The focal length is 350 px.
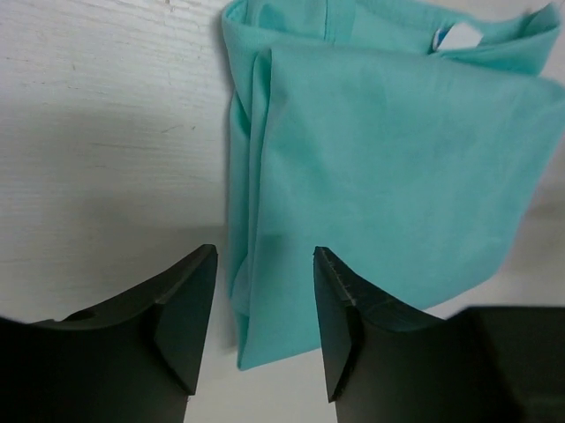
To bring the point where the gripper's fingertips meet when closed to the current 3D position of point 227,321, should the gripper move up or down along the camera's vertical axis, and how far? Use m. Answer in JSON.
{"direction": "down", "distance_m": 0.052}

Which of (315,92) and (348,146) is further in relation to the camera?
(348,146)

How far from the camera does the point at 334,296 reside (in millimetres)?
97

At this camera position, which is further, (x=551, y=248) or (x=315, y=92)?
(x=551, y=248)

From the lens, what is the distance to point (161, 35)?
14.7 centimetres

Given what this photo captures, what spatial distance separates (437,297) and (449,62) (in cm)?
17.1

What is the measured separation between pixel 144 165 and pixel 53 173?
0.04 metres

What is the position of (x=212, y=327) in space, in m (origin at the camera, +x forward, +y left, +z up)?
(0.220, 0.040, -0.072)

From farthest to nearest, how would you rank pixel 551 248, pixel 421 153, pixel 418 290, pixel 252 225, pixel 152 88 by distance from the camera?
pixel 551 248 → pixel 418 290 → pixel 421 153 → pixel 252 225 → pixel 152 88

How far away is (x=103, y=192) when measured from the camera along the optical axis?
162 millimetres

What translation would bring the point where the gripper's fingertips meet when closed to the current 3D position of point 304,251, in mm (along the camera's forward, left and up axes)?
(46, -21, -4)

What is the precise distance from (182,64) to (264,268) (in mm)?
108

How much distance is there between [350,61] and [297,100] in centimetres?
3.2

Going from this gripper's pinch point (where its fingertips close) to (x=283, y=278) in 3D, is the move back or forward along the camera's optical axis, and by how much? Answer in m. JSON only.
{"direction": "forward", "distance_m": 0.045}

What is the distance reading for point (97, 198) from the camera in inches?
6.38

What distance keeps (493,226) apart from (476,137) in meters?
0.09

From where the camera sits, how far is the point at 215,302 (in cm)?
21.3

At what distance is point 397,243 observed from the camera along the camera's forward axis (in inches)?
8.98

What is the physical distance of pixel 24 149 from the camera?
14.3 cm

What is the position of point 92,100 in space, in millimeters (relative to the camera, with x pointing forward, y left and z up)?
(146, 78, 49)

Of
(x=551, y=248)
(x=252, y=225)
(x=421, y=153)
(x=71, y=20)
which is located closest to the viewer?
(x=71, y=20)

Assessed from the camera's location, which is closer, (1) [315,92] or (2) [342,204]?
(1) [315,92]

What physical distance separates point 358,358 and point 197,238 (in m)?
0.14

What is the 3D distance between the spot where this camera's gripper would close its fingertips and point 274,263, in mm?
41

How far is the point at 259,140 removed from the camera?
16.2 centimetres

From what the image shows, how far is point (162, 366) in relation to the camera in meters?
0.08

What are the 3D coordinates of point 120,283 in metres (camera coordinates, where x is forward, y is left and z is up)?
(0.183, 0.082, -0.036)
